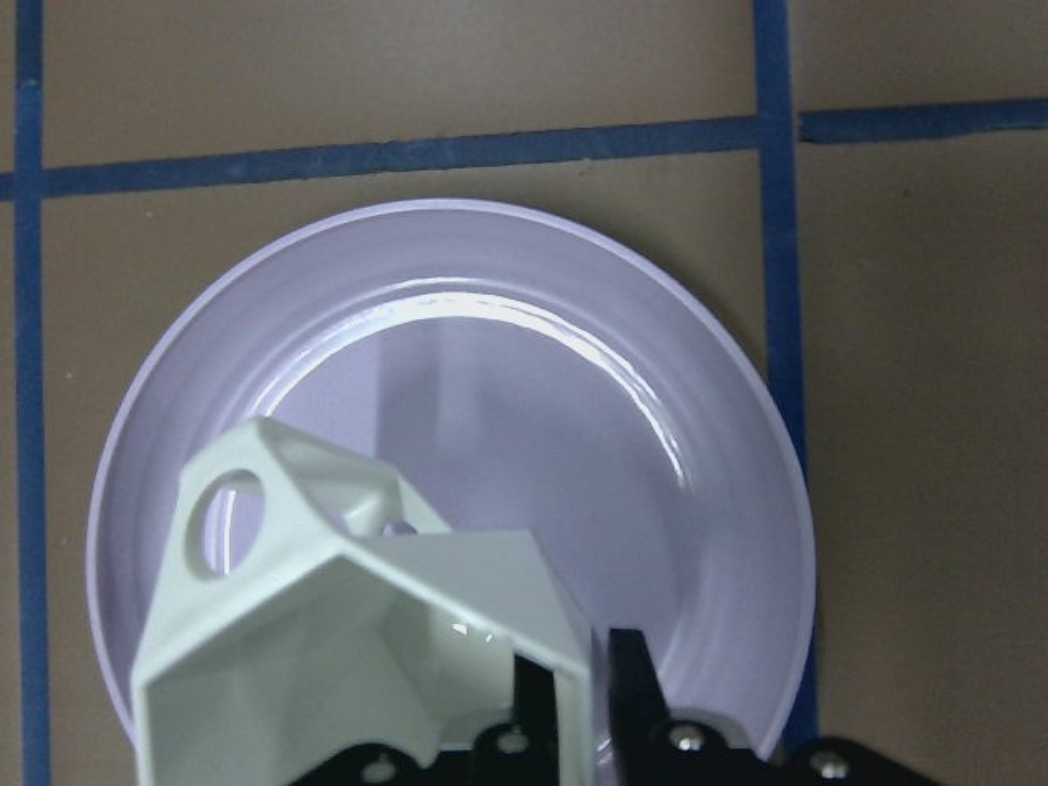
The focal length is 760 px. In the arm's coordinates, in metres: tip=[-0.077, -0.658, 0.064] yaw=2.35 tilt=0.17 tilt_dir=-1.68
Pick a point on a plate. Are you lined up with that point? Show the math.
Plate: at (488, 347)
Spot straight below the gripper: (587, 667)
Gap right in the image ≈ -0.029 m
Gap up in the image ≈ 0.074 m
Image right, in the arm's axes = (cos(yaw), sin(yaw)) = (cos(2.35), sin(2.35)) = (-0.703, 0.711)
Image up, in the arm's axes = (-sin(yaw), cos(yaw)) = (-0.711, -0.703)
Move = gap right × image right + gap up × image up = -0.029 × (-0.703, 0.711) + 0.074 × (-0.711, -0.703) = (-0.032, -0.073) m
New position = tip + move = (-0.077, -0.658) + (-0.032, -0.073) = (-0.109, -0.731) m
Distance to move = √((-0.032)² + (-0.073)²) = 0.080 m
Lined up (within 0.02 m)? 0.080 ≥ 0.02, so no
